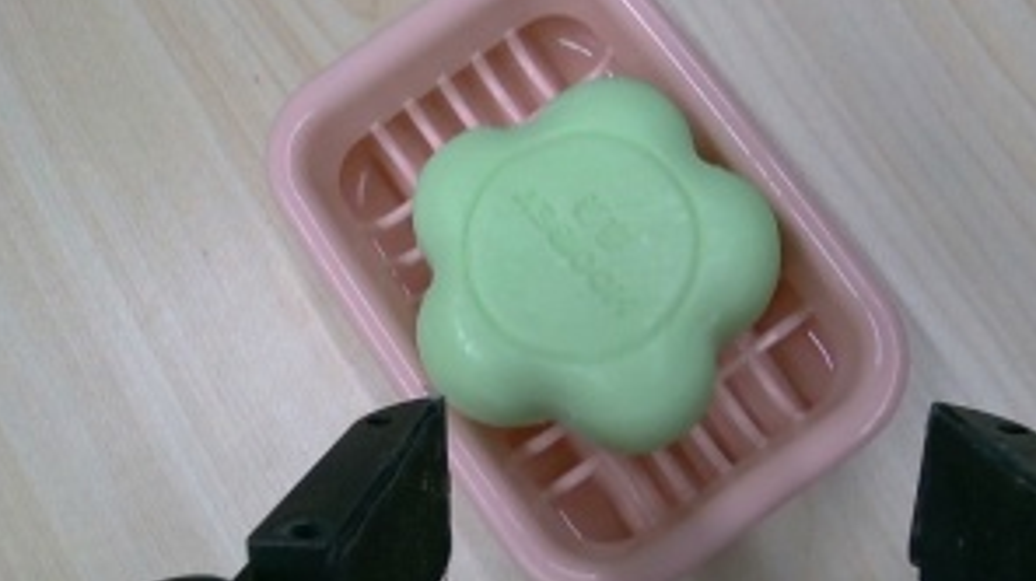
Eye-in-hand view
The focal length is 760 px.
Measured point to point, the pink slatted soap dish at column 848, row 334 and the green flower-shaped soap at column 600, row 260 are 5.0 cm apart.
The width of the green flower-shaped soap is 5.9 cm.
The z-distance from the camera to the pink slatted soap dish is 14.2 cm.
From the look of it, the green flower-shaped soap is 12.5 cm from the camera.
